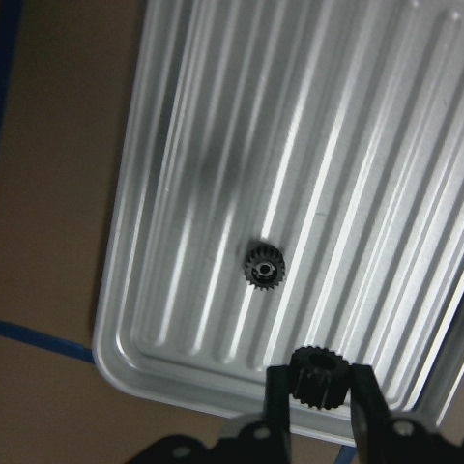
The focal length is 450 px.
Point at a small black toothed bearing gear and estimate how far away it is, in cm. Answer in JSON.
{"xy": [263, 266], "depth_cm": 27.2}
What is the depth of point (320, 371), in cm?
14.8
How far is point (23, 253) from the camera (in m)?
0.278
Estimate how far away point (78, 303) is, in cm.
28.7
